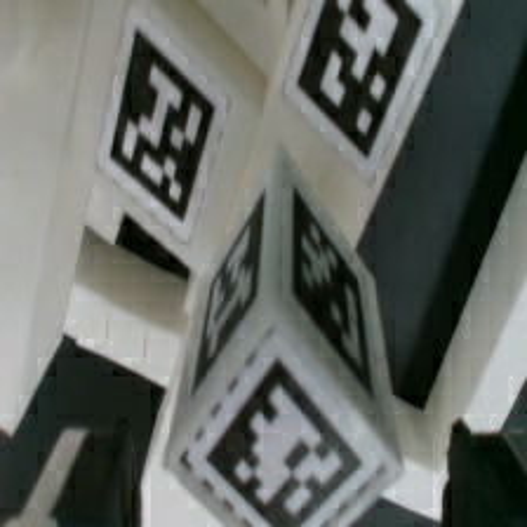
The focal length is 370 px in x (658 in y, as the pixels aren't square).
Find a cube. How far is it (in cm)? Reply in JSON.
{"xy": [283, 330], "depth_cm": 5.6}
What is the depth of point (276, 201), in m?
0.07
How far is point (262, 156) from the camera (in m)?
0.09
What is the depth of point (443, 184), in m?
0.19
